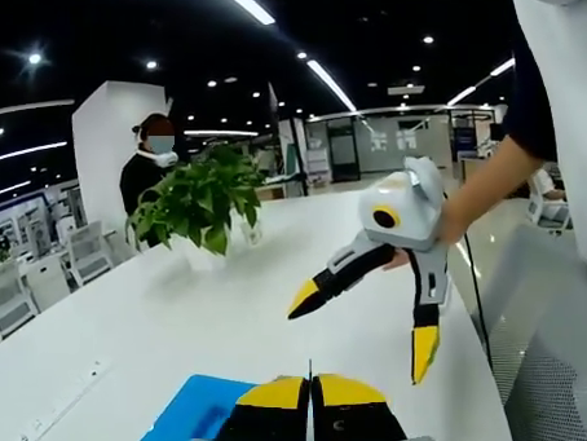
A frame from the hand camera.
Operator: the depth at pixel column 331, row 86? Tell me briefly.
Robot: Pixel column 331, row 86 is at a depth of 4.81m.
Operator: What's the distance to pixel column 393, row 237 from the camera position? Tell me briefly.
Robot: The camera is separated from pixel column 393, row 237 by 0.25m.
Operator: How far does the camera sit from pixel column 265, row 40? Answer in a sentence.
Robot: The image puts pixel column 265, row 40 at a depth of 3.16m.
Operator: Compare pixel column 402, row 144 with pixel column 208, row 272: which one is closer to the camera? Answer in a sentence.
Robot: Of pixel column 208, row 272 and pixel column 402, row 144, the one nearer the lens is pixel column 208, row 272.
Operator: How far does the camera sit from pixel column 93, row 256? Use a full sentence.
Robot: The camera's distance to pixel column 93, row 256 comes out to 2.23m.
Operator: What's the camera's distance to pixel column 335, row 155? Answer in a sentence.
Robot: The camera sees pixel column 335, row 155 at a depth of 5.47m.
